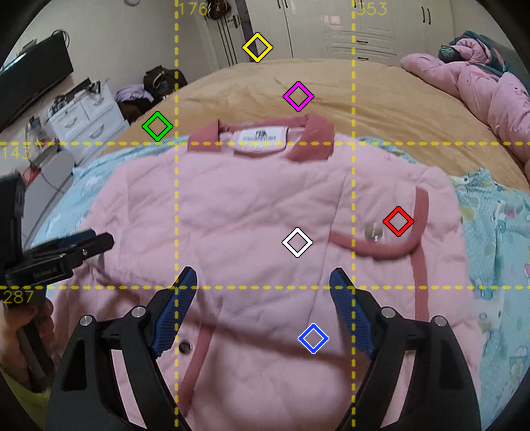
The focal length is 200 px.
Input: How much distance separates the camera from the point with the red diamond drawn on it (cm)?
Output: 12.6 centimeters
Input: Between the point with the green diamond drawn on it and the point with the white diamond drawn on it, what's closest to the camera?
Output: the point with the white diamond drawn on it
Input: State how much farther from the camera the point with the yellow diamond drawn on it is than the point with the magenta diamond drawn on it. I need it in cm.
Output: 123.7 centimeters
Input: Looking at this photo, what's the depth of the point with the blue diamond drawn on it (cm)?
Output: 10.8 centimeters
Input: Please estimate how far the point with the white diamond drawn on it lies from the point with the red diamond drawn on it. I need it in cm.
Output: 7.8 centimeters
